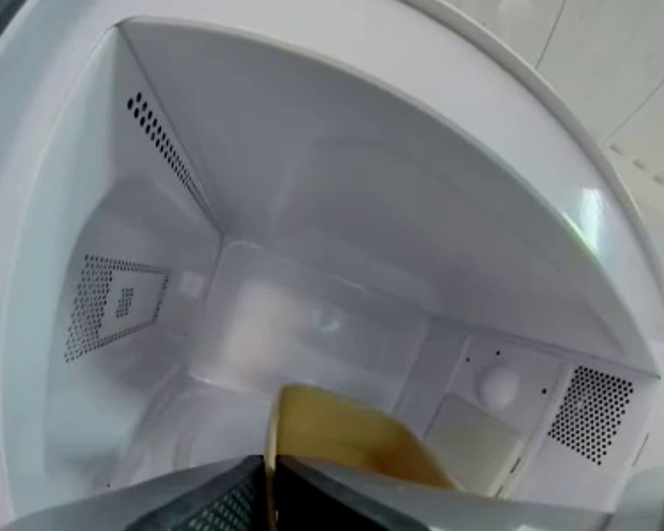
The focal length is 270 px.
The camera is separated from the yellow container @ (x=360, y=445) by 17.2 centimeters.
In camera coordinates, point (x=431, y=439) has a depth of 24.5 centimeters.
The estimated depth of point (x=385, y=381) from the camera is 33.1 centimeters.
